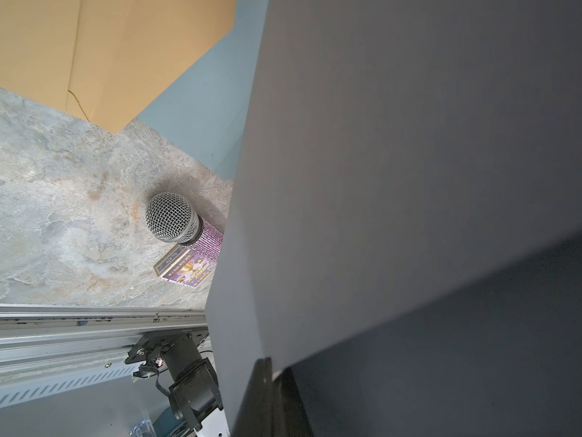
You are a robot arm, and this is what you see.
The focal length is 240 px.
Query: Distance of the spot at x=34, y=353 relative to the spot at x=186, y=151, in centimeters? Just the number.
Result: 29.8
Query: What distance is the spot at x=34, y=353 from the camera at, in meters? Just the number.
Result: 0.266
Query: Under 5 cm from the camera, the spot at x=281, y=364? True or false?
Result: false
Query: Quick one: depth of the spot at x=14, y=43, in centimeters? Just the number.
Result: 13.1
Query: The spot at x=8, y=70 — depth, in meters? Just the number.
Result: 0.135
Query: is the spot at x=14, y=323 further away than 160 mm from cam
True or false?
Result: true
